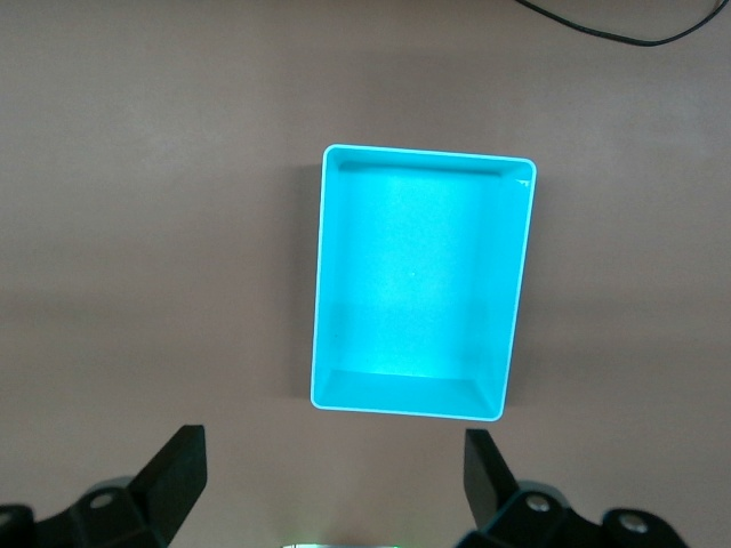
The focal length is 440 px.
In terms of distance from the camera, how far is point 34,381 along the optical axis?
66.4 cm

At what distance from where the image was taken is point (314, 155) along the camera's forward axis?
59.6 centimetres

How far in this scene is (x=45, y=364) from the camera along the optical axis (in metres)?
0.659

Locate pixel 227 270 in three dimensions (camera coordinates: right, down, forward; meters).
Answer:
(-0.199, -0.008, 0.627)

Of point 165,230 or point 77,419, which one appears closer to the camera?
point 165,230

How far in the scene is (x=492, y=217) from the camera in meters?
0.605

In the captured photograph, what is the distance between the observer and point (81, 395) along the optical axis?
0.667m

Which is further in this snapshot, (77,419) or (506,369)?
(77,419)

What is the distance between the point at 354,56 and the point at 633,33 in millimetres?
358

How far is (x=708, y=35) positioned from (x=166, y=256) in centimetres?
77.5

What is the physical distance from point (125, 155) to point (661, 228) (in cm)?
74.5

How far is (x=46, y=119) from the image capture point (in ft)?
1.949

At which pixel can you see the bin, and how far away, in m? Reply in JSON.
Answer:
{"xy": [326, 268], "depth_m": 0.566}

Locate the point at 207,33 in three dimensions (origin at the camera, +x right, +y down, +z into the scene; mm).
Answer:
(-210, -316, 571)

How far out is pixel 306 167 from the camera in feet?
1.966

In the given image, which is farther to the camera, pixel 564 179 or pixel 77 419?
pixel 77 419

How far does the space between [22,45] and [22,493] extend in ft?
2.197

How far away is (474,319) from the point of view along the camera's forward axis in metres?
0.632
